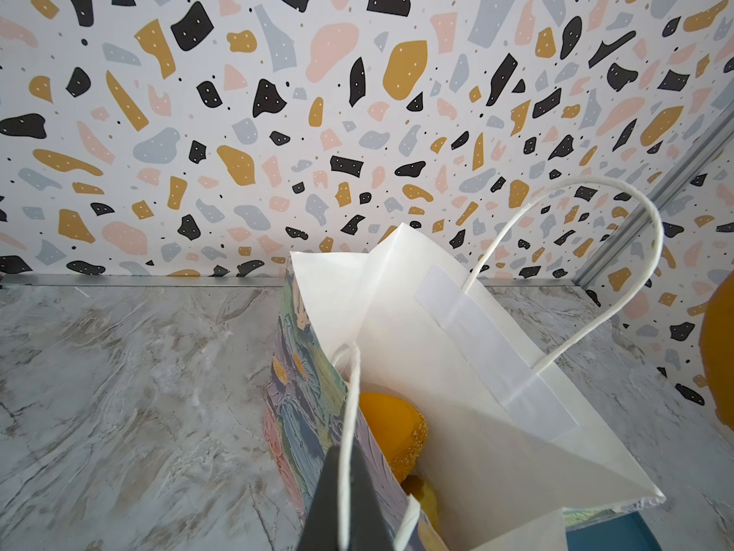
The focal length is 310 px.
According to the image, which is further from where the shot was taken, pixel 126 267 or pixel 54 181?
pixel 126 267

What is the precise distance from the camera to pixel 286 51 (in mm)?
369

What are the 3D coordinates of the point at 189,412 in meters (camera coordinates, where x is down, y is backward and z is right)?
(0.158, -0.356, -0.220)

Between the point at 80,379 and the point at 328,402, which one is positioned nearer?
the point at 328,402

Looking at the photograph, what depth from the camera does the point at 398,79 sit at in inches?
16.80

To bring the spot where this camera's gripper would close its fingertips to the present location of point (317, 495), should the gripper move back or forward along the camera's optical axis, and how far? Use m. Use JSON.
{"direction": "back", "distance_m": 0.021}

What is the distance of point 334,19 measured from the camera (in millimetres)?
366

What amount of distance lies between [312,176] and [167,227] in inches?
9.35

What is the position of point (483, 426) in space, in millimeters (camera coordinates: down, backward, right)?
(104, -229, 84)

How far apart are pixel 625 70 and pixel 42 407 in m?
0.891

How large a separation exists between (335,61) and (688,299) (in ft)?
2.605

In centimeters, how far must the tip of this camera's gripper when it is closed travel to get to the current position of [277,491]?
30.4

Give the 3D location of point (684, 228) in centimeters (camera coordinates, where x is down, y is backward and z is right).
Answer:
(-8.6, -68.2, 63.5)

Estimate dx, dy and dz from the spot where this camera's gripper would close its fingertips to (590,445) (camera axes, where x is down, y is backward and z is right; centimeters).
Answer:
(3.0, -8.0, 12.7)

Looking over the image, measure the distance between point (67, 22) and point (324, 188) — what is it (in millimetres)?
322

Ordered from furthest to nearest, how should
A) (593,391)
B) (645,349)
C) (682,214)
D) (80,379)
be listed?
1. (645,349)
2. (682,214)
3. (593,391)
4. (80,379)

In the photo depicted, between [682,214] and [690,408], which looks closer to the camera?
[690,408]

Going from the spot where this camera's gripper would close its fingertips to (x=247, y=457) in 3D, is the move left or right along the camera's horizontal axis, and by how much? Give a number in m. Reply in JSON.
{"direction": "left", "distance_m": 0.132}

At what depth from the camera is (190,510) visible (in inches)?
11.50

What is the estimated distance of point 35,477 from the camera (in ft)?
0.897

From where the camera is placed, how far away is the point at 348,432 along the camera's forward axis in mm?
89

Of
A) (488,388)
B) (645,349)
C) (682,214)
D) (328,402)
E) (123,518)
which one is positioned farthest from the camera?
(645,349)

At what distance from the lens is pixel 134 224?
44.1 centimetres

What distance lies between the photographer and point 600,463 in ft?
0.545

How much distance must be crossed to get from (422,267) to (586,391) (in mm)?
495

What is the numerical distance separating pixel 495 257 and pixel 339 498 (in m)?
0.711

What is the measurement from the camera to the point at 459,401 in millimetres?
246
